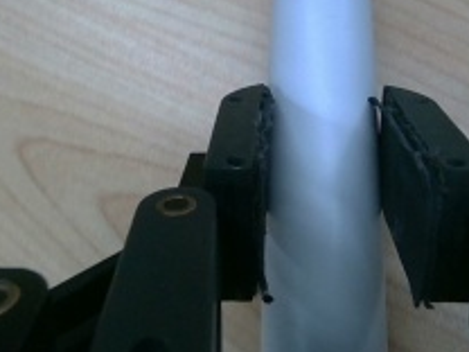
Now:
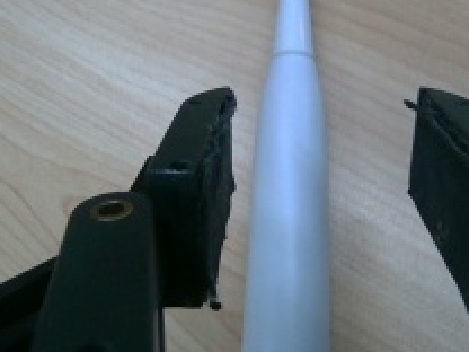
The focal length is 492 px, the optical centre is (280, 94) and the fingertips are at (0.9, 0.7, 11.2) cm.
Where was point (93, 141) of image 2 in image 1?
[52, 65]
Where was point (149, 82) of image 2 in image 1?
out of view
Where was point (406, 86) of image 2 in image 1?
out of view
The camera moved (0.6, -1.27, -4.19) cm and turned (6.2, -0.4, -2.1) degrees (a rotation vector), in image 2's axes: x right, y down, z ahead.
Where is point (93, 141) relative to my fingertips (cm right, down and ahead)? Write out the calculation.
Match in image 1: (52, 65)
Lens distortion: small
Without the rotation = (52, 65) rotated by (-6.2, 0.4, 2.1) degrees = (57, 110)
Shift in x = 57 - 93 = -36 px
Pixels from centre = 57 - 280 = -223 px
Depth = (focal length × move right - pixels from centre × move ahead) / shift = (492 × 0.6 - (-223) × (-4.19)) / (-36) = (295.2 - 934.37) / (-36) = -639.17 / (-36) = 17.8 cm
Right of the camera = (x - centre x) × depth / focal length = (93 - 280) × 17.8 / 492 = -6.8 cm
Down from the camera = (y - centre y) × depth / focal length = (141 - 94) × 17.8 / 492 = 1.7 cm
From the fingertips = (right, down, depth) - fingertips = (-6.8, 1.7, 17.8) - (0.9, 0.7, 11.2) = (-7.7, 1.0, 6.6) cm
Between the fingers? no
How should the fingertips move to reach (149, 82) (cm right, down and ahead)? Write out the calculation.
Match in image 1: out of view, so can't triangulate
Depth ≈ 18.8 cm
Right of the camera = (x - centre x) × depth / focal length = (149 - 280) × 18.8 / 492 = -5.0 cm
Down from the camera = (y - centre y) × depth / focal length = (82 - 94) × 18.8 / 492 = -0.5 cm
From the fingertips = (right, down, depth) - fingertips = (-5.0, -0.5, 18.8) - (0.9, 0.7, 11.2) = (-5.9, -1.2, 7.6) cm
Between the fingers? no
